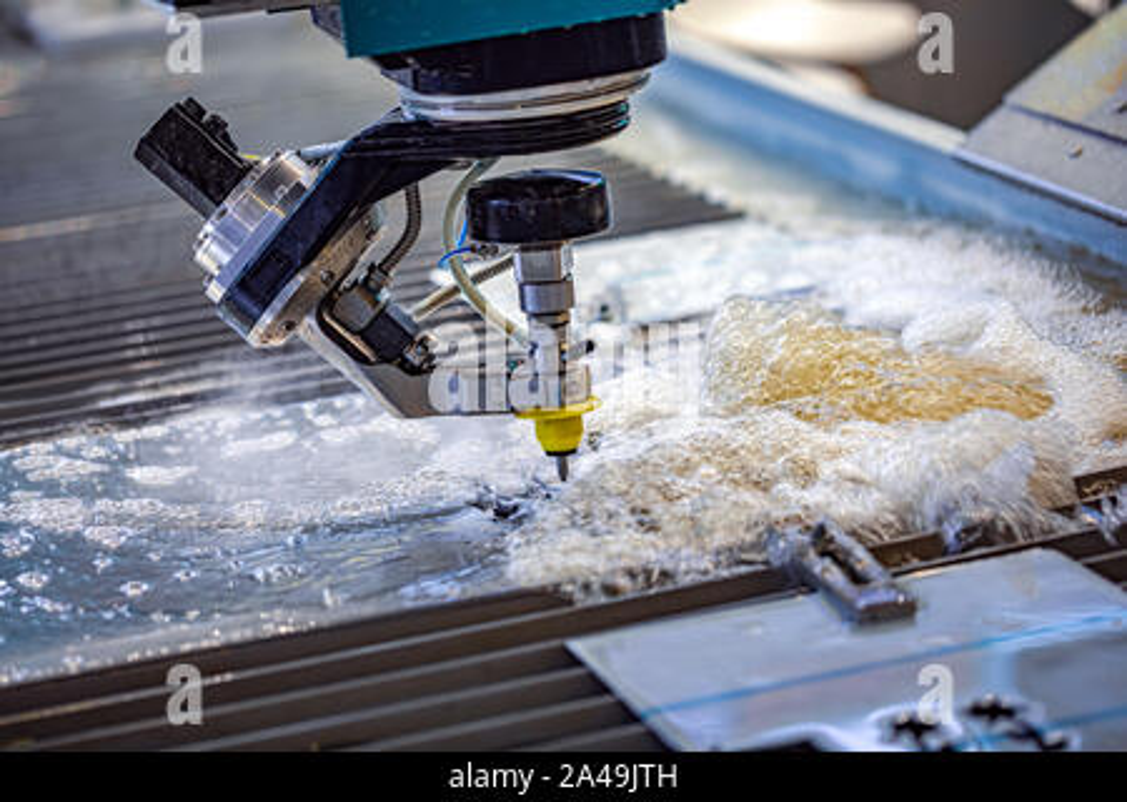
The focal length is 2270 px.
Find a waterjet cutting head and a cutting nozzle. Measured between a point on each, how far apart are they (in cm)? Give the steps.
Waterjet cutting head: at (547, 286), depth ~ 134.2 cm
Cutting nozzle: at (559, 429), depth ~ 139.1 cm
Offset in the image plane ~ 8.5 cm
Depth offset = 139.1 - 134.2 = 4.9 cm
Distance = sqrt(offset in the image plane**2 + depth offset**2) = sqrt(8.5**2 + 4.9**2) = 9.8 cm
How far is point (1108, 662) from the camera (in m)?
1.199
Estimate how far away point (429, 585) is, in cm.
134.7
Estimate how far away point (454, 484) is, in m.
1.493
